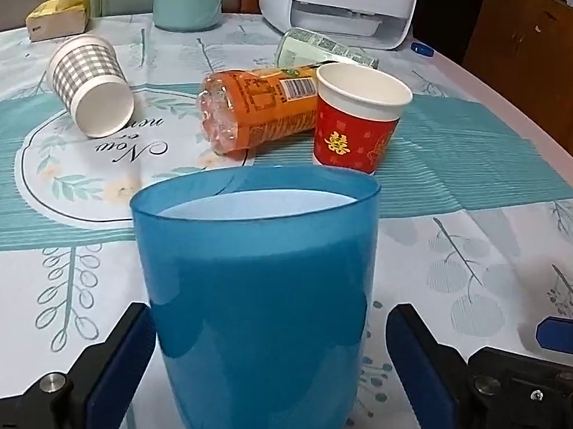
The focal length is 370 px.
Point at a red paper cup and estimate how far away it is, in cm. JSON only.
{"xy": [356, 119], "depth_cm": 23.4}
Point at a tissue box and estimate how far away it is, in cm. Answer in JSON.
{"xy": [58, 14], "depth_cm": 46.0}
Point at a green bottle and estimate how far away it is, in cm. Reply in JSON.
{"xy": [322, 46], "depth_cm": 36.1}
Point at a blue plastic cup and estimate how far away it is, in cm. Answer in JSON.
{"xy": [260, 317], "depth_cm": 8.6}
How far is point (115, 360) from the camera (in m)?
0.08
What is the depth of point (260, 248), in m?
0.08
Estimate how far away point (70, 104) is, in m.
0.25
